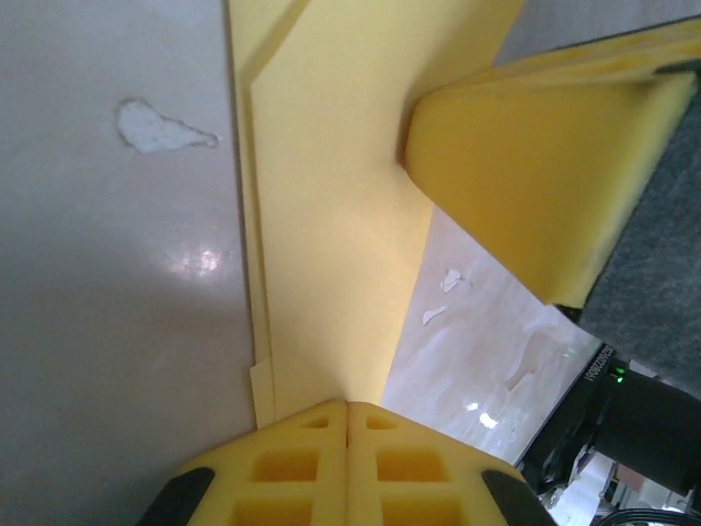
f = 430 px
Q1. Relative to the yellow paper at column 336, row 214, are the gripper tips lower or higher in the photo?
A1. lower

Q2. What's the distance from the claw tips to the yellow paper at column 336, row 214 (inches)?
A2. 1.9 in

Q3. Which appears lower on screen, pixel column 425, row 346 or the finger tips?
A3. the finger tips

